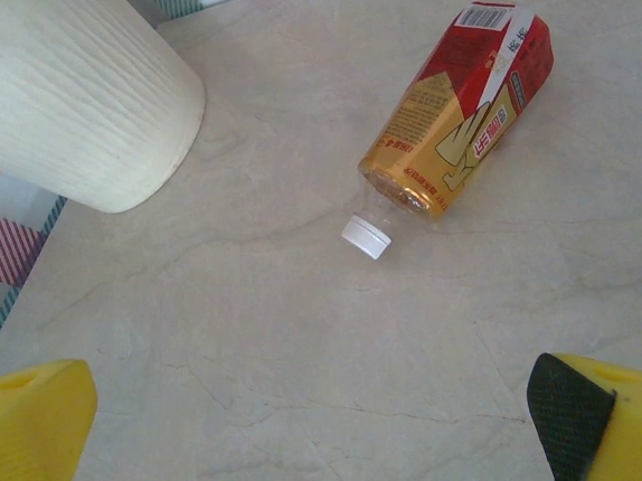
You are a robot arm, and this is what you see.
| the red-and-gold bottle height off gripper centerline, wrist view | up: 1.0 cm |
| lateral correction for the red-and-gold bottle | right: 9.0 cm |
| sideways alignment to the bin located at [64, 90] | left: 22.1 cm |
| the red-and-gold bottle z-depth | 26.7 cm |
